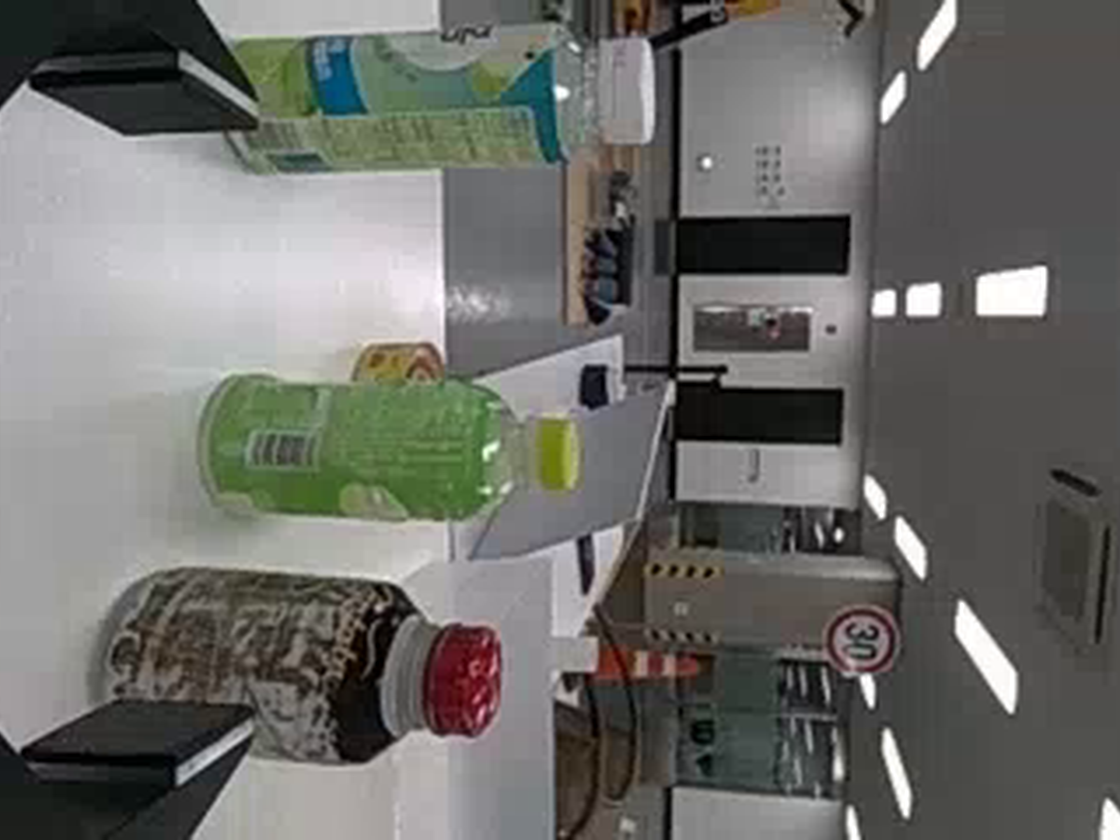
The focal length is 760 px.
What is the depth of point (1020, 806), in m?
4.128
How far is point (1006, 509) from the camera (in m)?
4.559
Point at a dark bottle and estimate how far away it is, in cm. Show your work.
Pixel: (313, 649)
Edges: (106, 654), (497, 683)
Apparent size = √((497 - 106)² + (683 - 654)²) = 392 px
Real size ≈ 13.4 cm
Distance = focal length · real size / apparent size = 760 · 13.4 / 392 = 26.0 cm
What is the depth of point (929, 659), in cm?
590.7
